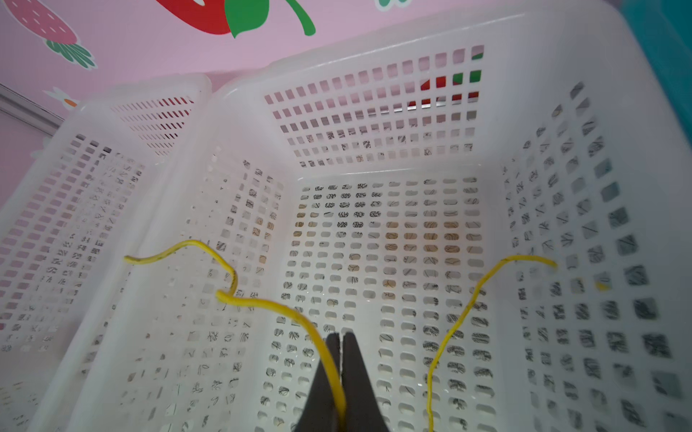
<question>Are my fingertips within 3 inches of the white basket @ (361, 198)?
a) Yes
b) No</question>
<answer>b</answer>
